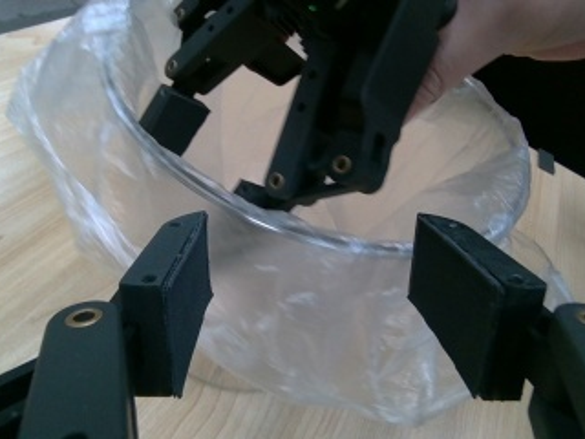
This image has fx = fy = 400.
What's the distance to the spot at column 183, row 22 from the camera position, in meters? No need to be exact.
0.16 m
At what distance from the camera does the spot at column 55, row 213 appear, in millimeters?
255 mm
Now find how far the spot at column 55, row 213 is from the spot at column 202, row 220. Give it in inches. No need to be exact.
8 in
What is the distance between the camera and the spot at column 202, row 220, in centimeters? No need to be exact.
9 cm
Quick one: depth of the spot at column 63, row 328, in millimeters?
61 mm
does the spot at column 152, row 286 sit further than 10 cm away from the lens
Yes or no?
no
